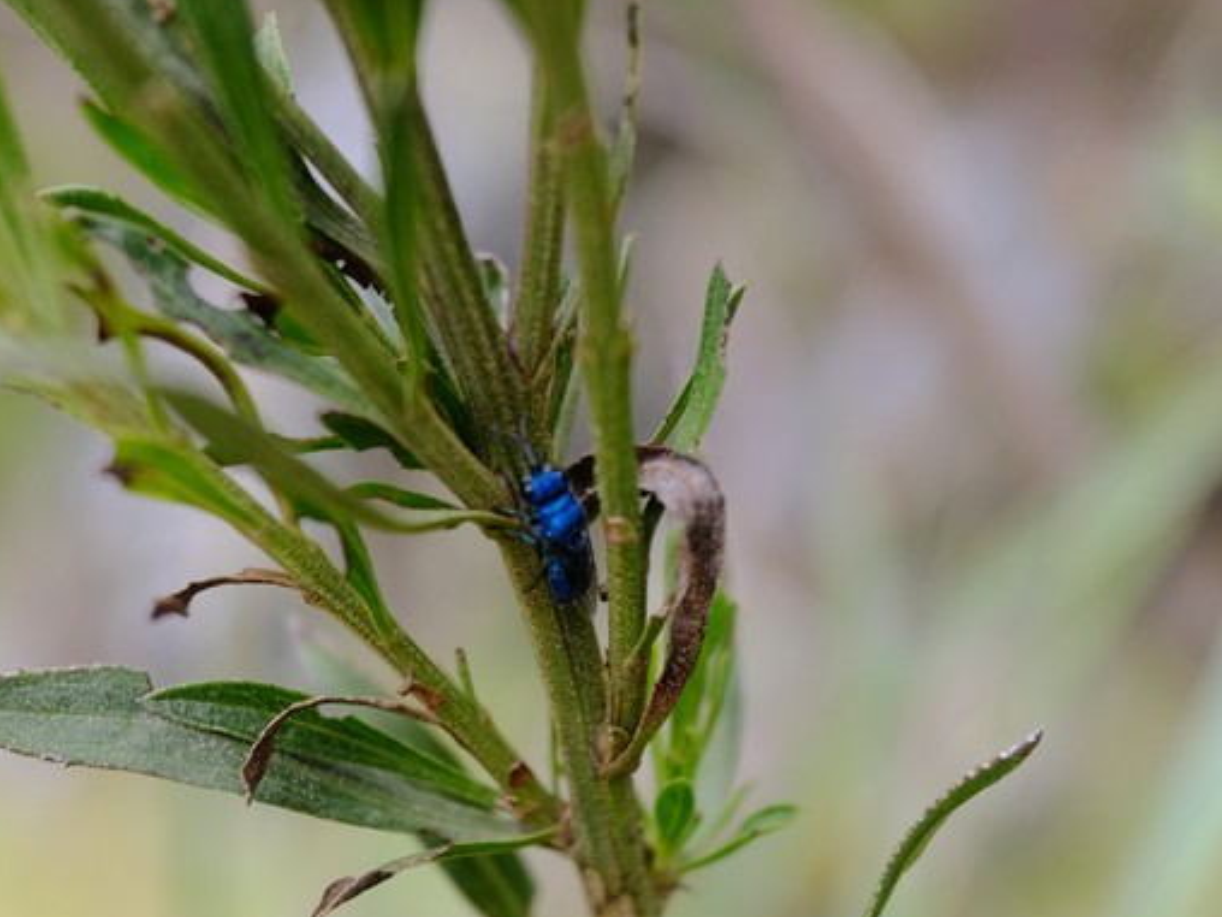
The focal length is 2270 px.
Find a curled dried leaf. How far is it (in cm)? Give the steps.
Pixel: (689, 571)
Edges: (636, 754), (672, 448)
Size in pixels = sqrt((672 - 636)**2 + (754 - 448)**2) = 308 px
Real size ~ 1.6 cm
Distance from the camera = focal length * real size / size in pixels = 2270 * 1.6 / 308 = 11.8 cm
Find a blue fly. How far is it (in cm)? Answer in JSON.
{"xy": [556, 530], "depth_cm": 12.3}
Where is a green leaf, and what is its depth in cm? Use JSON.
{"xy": [220, 747], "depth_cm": 12.8}
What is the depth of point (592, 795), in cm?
13.0
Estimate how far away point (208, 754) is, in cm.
12.8
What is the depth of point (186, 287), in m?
0.128
